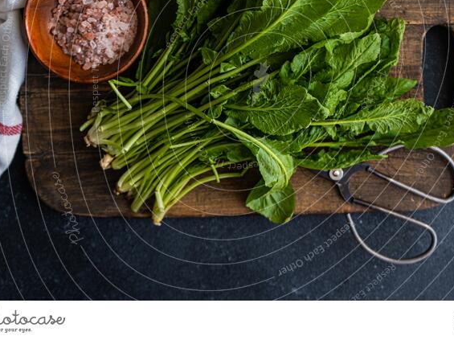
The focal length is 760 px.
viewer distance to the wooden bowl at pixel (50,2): 64.1 centimetres
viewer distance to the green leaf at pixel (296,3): 57.3 centimetres
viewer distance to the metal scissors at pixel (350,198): 67.4 centimetres
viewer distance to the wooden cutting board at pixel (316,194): 66.9 centimetres
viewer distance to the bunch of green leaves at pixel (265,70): 61.8 centimetres
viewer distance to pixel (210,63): 61.0 centimetres
